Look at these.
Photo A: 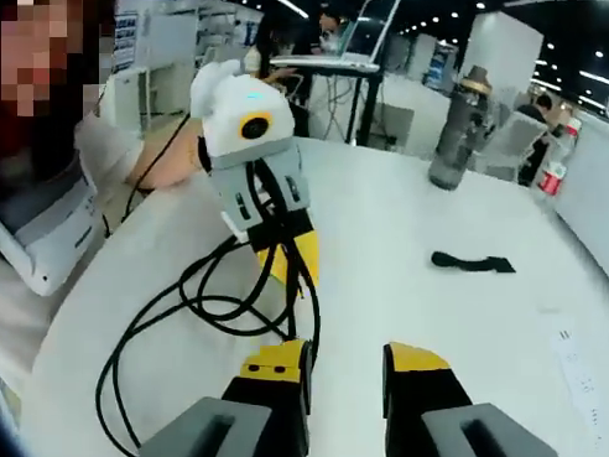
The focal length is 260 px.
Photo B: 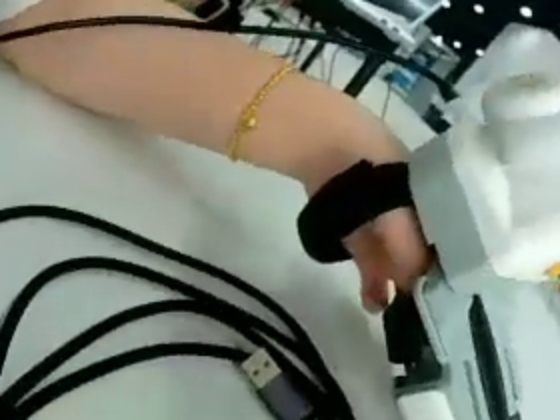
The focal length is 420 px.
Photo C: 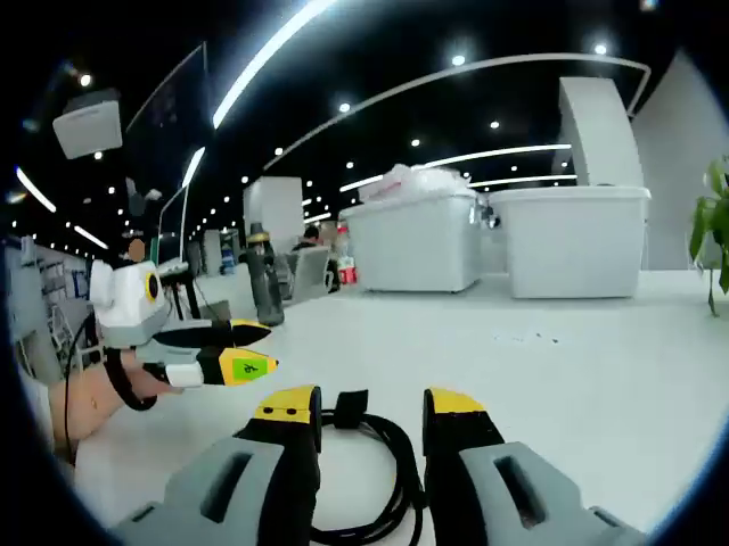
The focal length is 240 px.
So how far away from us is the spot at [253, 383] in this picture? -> 11.0 inches.
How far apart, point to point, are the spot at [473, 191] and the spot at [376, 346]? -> 18.6 inches.
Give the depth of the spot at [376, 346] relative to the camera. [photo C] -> 15.0 inches.
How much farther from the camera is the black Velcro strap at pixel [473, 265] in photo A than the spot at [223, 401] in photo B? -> 5.8 inches.
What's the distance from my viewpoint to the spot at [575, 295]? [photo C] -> 15.7 inches.
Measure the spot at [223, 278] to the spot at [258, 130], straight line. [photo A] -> 5.9 inches.
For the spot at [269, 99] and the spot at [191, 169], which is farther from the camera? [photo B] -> The spot at [191, 169].
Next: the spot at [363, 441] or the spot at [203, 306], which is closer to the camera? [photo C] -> The spot at [363, 441].
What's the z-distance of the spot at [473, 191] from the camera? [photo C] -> 23.1 inches.
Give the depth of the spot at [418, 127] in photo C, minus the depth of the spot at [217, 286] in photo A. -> 132.2 inches.
